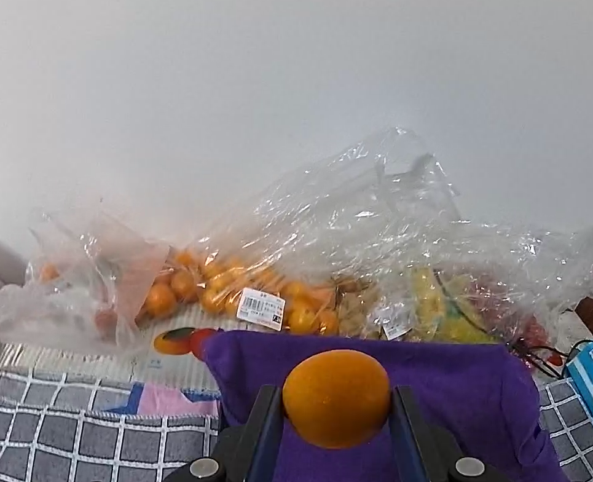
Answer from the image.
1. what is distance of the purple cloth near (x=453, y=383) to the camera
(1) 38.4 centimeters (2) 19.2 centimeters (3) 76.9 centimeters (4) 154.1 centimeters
1
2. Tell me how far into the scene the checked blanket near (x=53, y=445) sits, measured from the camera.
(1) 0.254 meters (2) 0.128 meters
1
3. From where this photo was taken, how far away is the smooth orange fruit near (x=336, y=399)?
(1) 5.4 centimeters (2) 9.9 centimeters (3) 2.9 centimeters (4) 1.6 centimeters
2
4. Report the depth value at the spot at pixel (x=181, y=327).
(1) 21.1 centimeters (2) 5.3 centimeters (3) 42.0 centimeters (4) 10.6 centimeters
3
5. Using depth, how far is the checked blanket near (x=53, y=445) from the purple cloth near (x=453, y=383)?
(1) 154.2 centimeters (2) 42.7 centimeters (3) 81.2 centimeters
2
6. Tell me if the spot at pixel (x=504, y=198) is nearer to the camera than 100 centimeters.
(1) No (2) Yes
2
